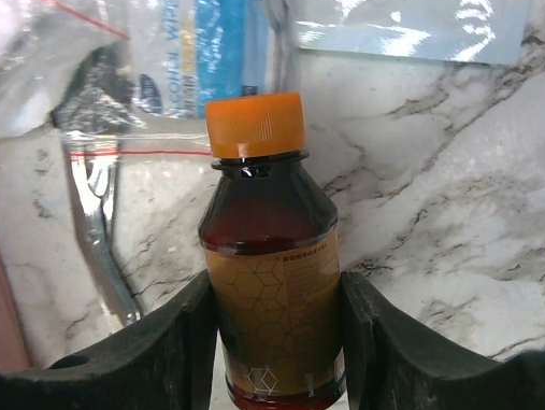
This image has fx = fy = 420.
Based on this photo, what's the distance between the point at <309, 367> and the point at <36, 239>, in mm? 136 millimeters
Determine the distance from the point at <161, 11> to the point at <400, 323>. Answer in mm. 116 millimeters
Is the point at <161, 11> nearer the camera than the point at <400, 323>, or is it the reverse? The point at <400, 323>
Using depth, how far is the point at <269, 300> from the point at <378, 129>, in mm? 76 millimeters
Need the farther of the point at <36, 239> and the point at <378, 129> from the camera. The point at <36, 239>
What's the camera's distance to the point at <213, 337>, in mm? 127 millimeters
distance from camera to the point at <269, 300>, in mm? 117 millimeters
